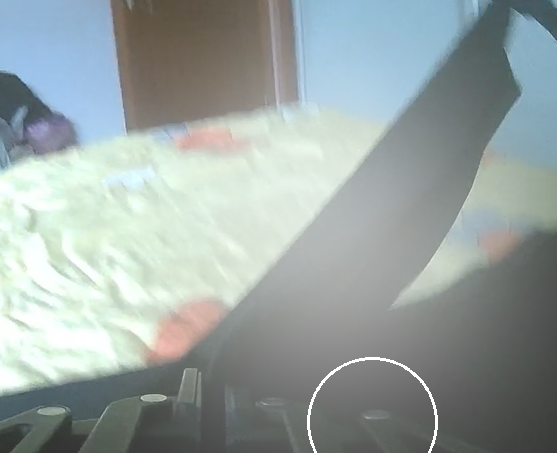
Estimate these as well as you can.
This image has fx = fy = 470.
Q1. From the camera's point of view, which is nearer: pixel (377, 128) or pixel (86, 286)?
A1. pixel (86, 286)

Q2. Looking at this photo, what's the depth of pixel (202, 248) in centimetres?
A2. about 34.5 cm

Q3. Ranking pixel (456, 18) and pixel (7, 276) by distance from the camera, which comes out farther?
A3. pixel (456, 18)

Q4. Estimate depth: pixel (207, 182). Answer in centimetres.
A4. about 46.6 cm

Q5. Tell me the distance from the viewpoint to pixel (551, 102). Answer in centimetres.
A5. about 79.3 cm

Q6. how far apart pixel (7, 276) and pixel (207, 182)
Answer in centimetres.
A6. about 21.8 cm

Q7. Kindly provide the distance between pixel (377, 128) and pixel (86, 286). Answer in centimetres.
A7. about 44.5 cm

